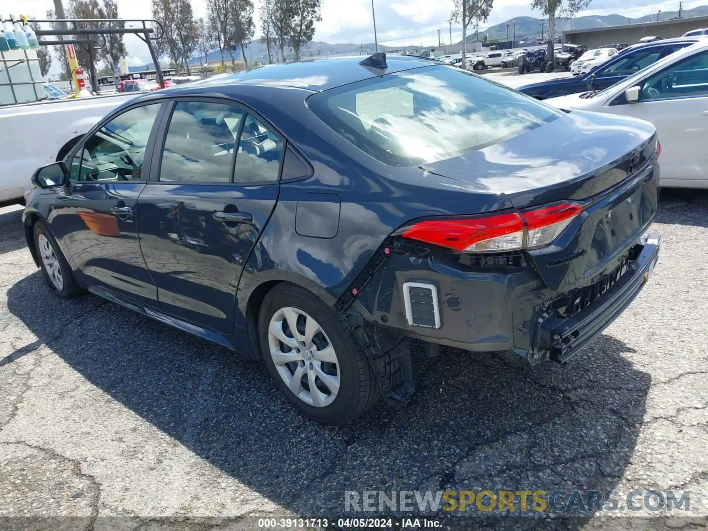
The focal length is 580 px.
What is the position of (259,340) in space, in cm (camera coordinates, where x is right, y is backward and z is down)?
(-51, -312, 41)

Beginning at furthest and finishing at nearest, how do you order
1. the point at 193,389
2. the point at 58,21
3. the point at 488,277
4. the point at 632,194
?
the point at 58,21
the point at 193,389
the point at 632,194
the point at 488,277

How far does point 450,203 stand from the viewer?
2.22m

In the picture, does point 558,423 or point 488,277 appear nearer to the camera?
point 488,277

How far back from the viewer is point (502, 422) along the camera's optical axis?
284 cm

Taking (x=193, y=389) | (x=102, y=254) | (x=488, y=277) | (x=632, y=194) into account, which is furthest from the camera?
(x=102, y=254)

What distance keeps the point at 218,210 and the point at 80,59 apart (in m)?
24.6

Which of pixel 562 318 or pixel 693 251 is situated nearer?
pixel 562 318

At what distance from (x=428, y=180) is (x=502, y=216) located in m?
0.35

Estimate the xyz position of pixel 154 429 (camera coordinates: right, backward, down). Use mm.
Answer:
(-1077, -3129, 884)

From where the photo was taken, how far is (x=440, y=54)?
3029 inches

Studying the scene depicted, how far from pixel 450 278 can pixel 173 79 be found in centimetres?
2866

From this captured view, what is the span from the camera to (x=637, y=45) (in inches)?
332

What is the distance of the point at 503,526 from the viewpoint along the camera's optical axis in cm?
225

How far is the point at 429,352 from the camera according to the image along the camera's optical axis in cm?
265

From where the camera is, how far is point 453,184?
2287mm

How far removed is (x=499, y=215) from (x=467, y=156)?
19.6 inches

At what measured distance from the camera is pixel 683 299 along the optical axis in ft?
12.8

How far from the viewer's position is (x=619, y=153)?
2.60 metres

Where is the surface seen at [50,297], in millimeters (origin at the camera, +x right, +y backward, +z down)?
(-2728, -5219, 287)

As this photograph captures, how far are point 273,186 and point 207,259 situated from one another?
0.63m

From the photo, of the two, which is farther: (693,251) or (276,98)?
(693,251)

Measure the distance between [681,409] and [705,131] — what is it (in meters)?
3.79
